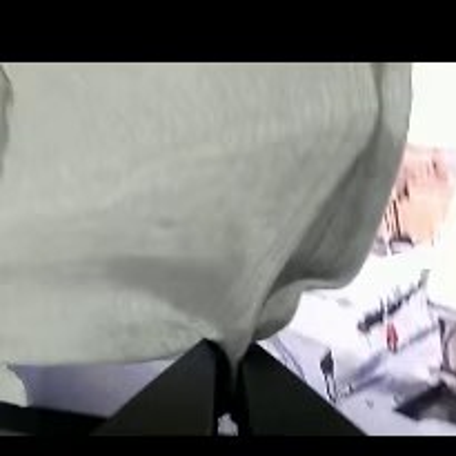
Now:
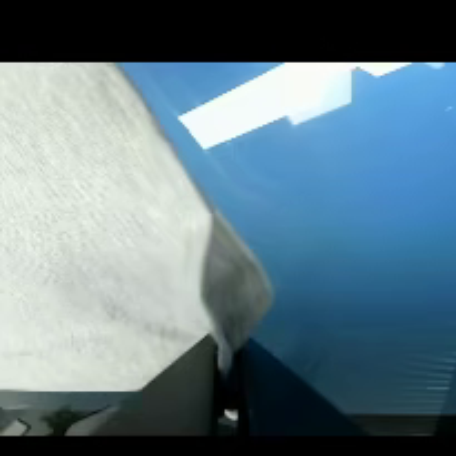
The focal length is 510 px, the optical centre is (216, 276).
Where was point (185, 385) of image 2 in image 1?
on the gripper
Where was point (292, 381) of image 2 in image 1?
on the gripper
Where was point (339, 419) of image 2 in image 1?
on the gripper
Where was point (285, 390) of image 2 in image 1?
on the gripper
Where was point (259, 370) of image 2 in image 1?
on the gripper
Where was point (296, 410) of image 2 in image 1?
on the gripper
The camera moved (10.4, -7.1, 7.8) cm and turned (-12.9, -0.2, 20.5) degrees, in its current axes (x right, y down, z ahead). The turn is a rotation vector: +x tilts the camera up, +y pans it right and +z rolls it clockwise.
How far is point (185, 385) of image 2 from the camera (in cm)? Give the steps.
Match in image 1: it moves with the camera, so can't triangulate
Estimated depth: about 12.1 cm
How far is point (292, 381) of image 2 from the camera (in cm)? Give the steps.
Match in image 1: it moves with the camera, so can't triangulate
Estimated depth: about 12.5 cm
